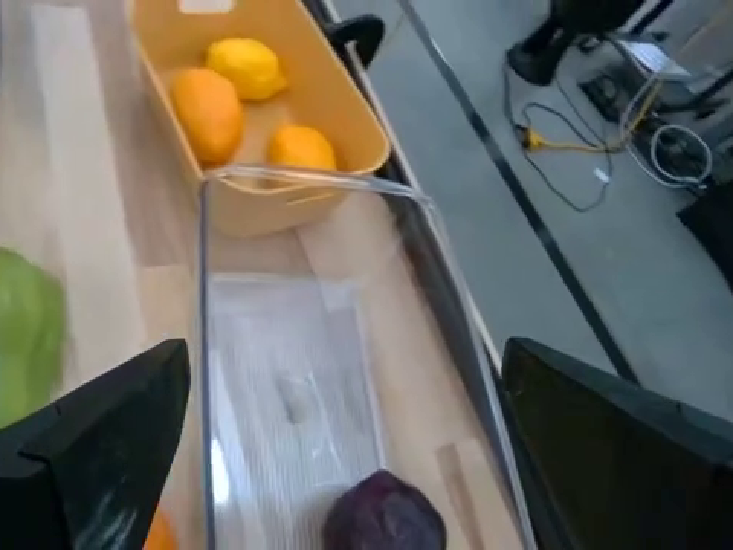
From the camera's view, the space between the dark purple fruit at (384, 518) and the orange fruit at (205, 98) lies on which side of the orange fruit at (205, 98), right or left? right
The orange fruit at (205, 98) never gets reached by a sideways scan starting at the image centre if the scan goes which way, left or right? right
